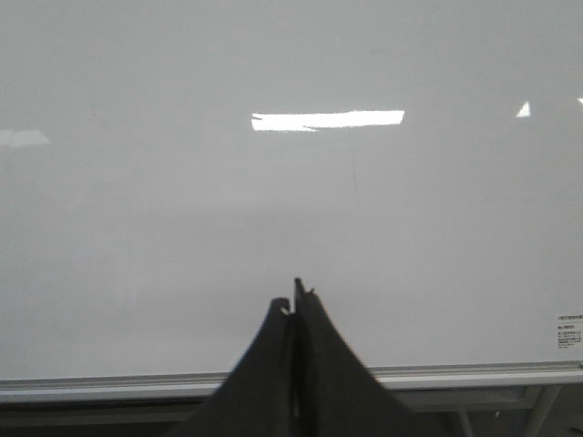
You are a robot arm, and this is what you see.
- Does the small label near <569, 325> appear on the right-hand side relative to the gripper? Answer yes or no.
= yes
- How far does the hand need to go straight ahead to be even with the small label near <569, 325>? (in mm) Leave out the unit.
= 210
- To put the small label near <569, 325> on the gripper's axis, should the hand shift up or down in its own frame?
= down
